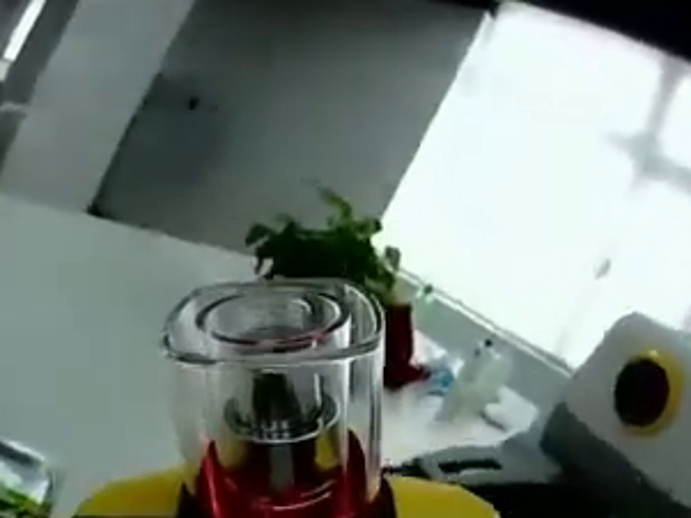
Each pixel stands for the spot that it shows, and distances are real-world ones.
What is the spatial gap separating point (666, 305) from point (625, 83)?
1.21 meters

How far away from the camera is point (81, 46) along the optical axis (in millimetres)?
2334

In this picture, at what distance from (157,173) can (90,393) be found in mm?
3356

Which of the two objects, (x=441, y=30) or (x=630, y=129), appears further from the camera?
(x=441, y=30)

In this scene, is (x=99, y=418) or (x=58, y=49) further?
(x=58, y=49)

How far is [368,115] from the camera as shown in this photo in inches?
114.22

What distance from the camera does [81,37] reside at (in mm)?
2301

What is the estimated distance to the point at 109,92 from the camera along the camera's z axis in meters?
2.65

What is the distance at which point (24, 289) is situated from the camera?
2.088 ft

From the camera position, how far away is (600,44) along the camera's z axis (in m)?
2.35

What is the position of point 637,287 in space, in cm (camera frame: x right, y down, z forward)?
(147.6, 14.2, 213.5)

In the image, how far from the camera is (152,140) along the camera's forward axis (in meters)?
3.62

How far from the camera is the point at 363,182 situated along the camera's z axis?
285.2 cm

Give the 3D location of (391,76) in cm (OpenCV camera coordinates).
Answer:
(30.5, -112.6, 287.6)

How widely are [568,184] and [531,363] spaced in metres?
0.94

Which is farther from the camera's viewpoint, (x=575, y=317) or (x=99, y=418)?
(x=575, y=317)

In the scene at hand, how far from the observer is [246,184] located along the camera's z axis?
3189 millimetres

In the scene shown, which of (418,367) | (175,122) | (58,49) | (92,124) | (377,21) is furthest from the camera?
(175,122)

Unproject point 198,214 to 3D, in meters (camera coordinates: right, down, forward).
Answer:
(-1.035, -0.319, 3.329)

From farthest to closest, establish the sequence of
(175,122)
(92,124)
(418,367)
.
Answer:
(175,122) → (92,124) → (418,367)

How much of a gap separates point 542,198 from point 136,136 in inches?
123.84

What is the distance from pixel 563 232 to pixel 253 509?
2.55 meters

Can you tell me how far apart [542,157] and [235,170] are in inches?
78.56
